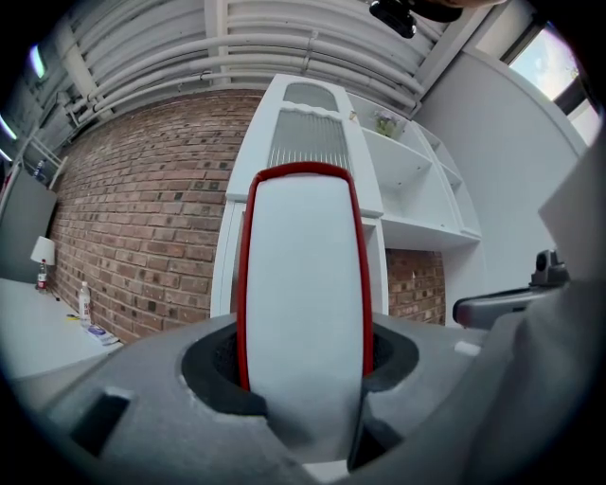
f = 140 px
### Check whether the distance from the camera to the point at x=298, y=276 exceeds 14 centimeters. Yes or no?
no

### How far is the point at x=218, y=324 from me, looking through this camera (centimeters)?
7

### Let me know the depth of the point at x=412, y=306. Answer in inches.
22

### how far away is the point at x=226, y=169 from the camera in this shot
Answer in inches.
23

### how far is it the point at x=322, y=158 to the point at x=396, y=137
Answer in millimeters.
713

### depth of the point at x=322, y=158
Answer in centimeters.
28

